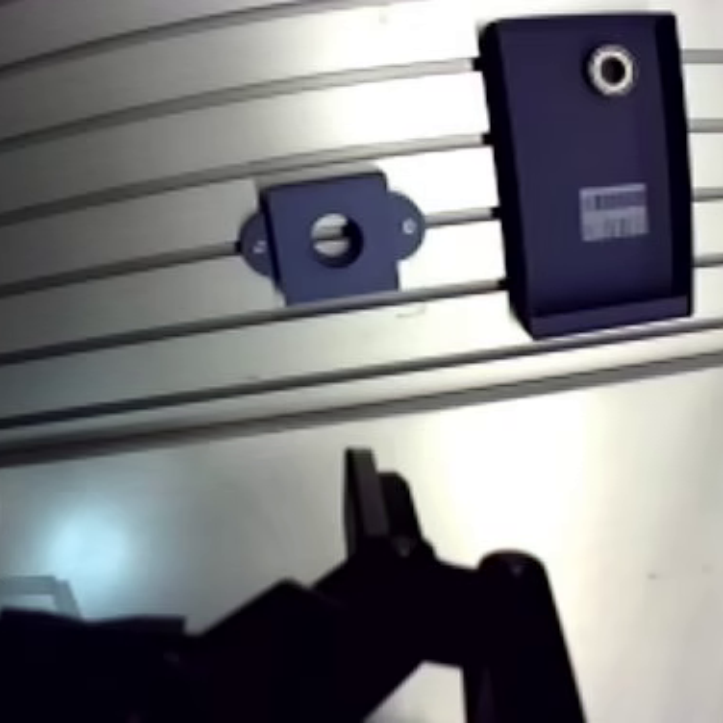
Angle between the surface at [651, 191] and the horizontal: 1 degree
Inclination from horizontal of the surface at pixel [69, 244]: 0 degrees
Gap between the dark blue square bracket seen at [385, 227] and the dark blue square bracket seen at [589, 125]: 2.0 in
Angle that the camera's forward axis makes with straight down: 20 degrees
